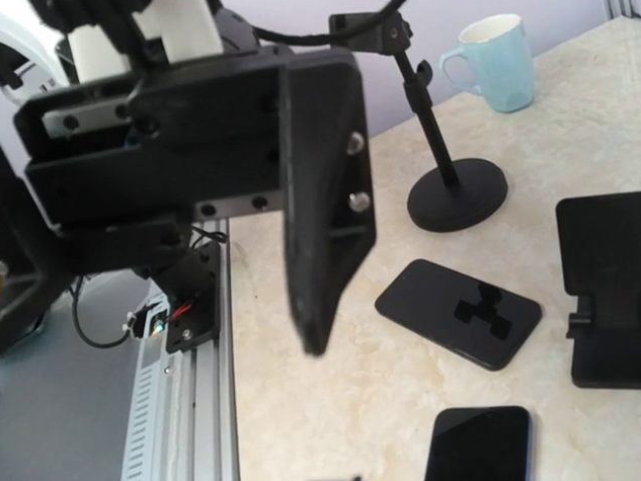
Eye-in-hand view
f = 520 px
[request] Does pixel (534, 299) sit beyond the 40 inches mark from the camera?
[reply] no
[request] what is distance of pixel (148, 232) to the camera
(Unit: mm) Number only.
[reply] 174
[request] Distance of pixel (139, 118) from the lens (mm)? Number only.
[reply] 148
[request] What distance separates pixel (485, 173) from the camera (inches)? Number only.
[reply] 21.6
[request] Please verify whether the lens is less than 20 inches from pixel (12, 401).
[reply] no
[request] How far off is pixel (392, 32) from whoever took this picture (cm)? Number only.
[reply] 41.2
